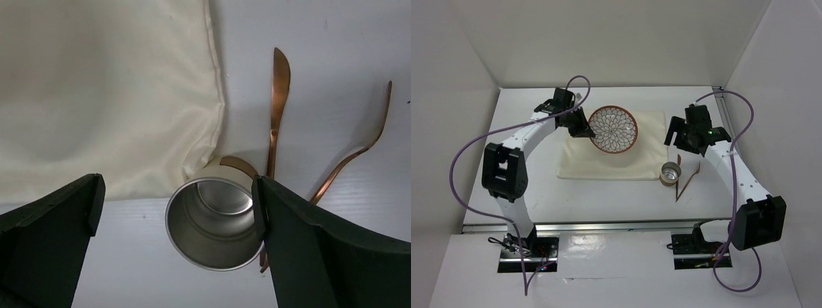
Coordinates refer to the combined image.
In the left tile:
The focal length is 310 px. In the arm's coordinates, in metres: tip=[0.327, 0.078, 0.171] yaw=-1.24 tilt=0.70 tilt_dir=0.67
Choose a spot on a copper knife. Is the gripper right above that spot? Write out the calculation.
Copper knife: at (277, 105)
Spot straight below the gripper: (226, 128)
Gap right in the image ≈ 0.045 m
Gap up in the image ≈ 0.024 m
Image right, in the arm's axes = (cos(yaw), sin(yaw)) = (cos(-1.24), sin(-1.24)) = (0.325, -0.946)
Image up, in the arm's axes = (-sin(yaw), cos(yaw)) = (0.946, 0.325)
Move = gap right × image right + gap up × image up = 0.045 × (0.325, -0.946) + 0.024 × (0.946, 0.325) = (0.037, -0.035) m
Target = tip + move = (0.327, 0.078) + (0.037, -0.035) = (0.364, 0.043) m
Length of the move = √(0.037² + (-0.035)²) = 0.051 m
Lined up (within 0.02 m)? 0.051 ≥ 0.02, so no
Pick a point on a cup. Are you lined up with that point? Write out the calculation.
Cup: at (215, 220)
Spot straight below the gripper: (226, 128)
Gap right in the image ≈ -0.006 m
Gap up in the image ≈ -0.084 m
Image right, in the arm's axes = (cos(yaw), sin(yaw)) = (cos(-1.24), sin(-1.24)) = (0.325, -0.946)
Image up, in the arm's axes = (-sin(yaw), cos(yaw)) = (0.946, 0.325)
Move = gap right × image right + gap up × image up = -0.006 × (0.325, -0.946) + (-0.084) × (0.946, 0.325) = (-0.081, -0.022) m
Target = tip + move = (0.327, 0.078) + (-0.081, -0.022) = (0.246, 0.056) m
Length of the move = √((-0.081)² + (-0.022)²) = 0.084 m
Lined up (within 0.02 m)? 0.084 ≥ 0.02, so no
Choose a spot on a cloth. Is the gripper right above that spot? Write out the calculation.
Cloth: at (87, 66)
Spot straight below the gripper: (226, 128)
Gap right in the image ≈ -0.141 m
Gap up in the image ≈ 0.059 m
Image right, in the arm's axes = (cos(yaw), sin(yaw)) = (cos(-1.24), sin(-1.24)) = (0.325, -0.946)
Image up, in the arm's axes = (-sin(yaw), cos(yaw)) = (0.946, 0.325)
Move = gap right × image right + gap up × image up = -0.141 × (0.325, -0.946) + 0.059 × (0.946, 0.325) = (0.010, 0.153) m
Target = tip + move = (0.327, 0.078) + (0.010, 0.153) = (0.337, 0.231) m
Length of the move = √(0.010² + 0.153²) = 0.153 m
Lined up (within 0.02 m)? 0.153 ≥ 0.02, so no
